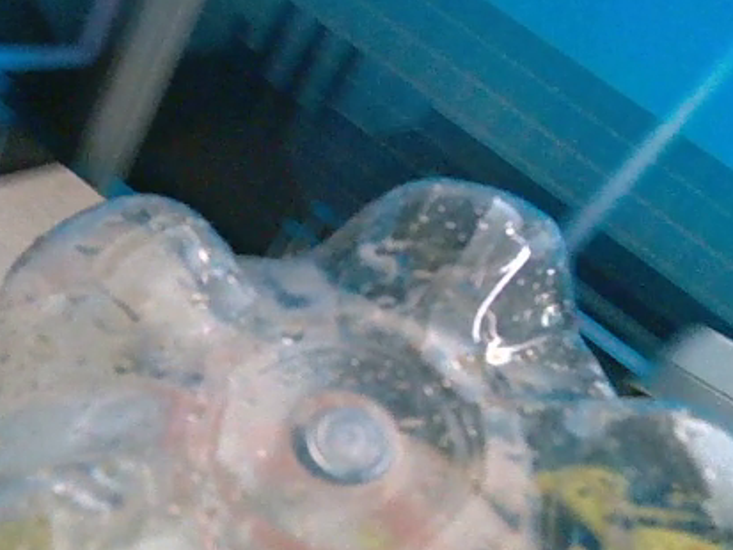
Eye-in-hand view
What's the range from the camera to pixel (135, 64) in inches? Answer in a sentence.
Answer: I'd estimate 30.6 inches.
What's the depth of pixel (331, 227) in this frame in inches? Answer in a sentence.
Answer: Its depth is about 31.0 inches.
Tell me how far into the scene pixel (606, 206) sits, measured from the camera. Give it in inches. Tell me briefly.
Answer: 26.9 inches or so.
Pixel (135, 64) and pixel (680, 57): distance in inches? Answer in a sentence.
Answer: The distance is about 22.2 inches.
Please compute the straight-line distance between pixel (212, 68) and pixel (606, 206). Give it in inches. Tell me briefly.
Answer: About 17.7 inches, straight-line.
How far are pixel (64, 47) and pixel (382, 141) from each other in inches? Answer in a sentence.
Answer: That's roughly 13.4 inches.
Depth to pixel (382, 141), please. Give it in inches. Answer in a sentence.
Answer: Pixel (382, 141) sits about 29.0 inches away.
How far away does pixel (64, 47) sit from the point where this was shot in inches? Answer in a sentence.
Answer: I'd estimate 26.8 inches.
